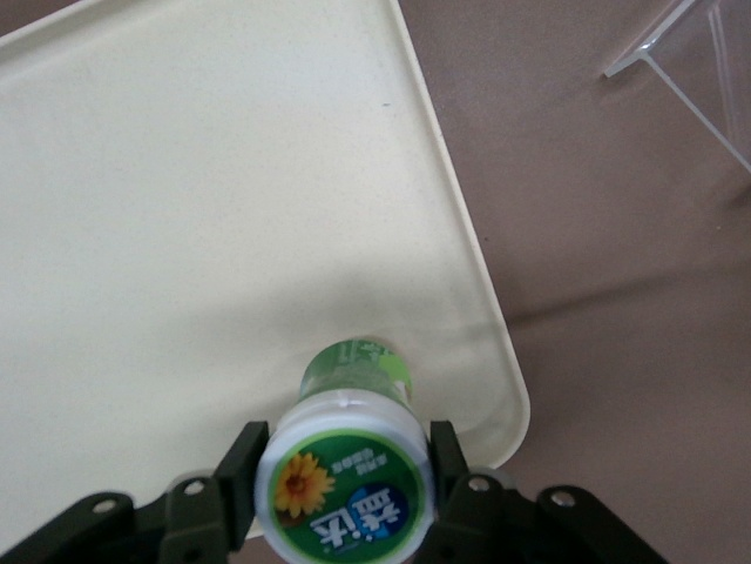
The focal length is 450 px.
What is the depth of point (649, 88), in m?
0.197
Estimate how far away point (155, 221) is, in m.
0.223
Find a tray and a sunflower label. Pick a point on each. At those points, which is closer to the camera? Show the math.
Tray: at (232, 200), depth: about 21.9 cm
Sunflower label: at (353, 514), depth: about 12.8 cm
Compare the depths: 12.8 < 21.9
Closer to the camera: sunflower label
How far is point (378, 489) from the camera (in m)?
0.127
